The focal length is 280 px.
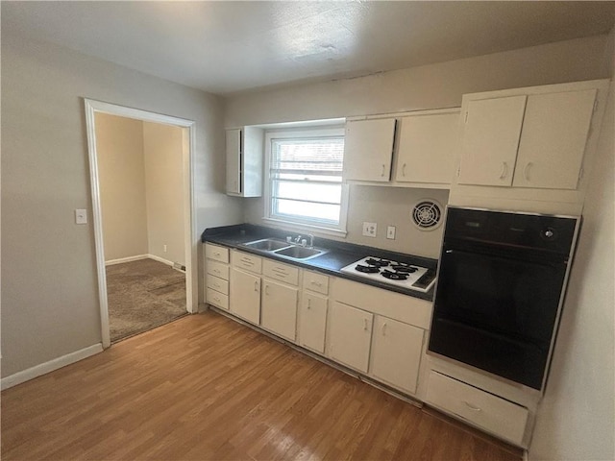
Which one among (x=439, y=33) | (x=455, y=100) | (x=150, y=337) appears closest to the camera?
(x=439, y=33)

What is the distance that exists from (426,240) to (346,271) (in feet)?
2.46

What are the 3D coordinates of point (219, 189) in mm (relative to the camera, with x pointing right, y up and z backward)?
(-1066, 495, -3428)

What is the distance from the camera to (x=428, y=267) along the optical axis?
7.82 ft

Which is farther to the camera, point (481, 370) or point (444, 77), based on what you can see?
point (444, 77)

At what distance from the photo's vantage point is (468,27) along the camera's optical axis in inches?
63.7

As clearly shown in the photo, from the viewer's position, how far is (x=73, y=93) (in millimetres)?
2195

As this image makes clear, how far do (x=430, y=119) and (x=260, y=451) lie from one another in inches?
98.4

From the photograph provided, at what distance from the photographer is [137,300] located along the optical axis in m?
3.58

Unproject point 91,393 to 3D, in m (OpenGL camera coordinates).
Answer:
(-1.60, -1.21, -2.09)

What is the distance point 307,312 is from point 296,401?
703 mm

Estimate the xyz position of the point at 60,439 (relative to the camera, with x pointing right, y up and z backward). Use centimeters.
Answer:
(-150, -127, -172)

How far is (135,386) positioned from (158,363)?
11.1 inches

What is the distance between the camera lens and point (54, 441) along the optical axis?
5.59 ft

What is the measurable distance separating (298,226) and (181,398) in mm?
1915

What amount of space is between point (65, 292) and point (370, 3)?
299 centimetres

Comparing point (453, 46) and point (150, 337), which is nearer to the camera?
point (453, 46)

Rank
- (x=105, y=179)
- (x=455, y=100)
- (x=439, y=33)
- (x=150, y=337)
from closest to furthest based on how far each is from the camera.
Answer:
1. (x=439, y=33)
2. (x=455, y=100)
3. (x=150, y=337)
4. (x=105, y=179)

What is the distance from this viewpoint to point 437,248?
7.73 feet

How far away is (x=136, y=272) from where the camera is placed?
14.9 feet

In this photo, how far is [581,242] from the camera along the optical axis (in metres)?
1.43

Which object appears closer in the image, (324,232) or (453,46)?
(453,46)

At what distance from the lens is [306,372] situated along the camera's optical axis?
95.9 inches
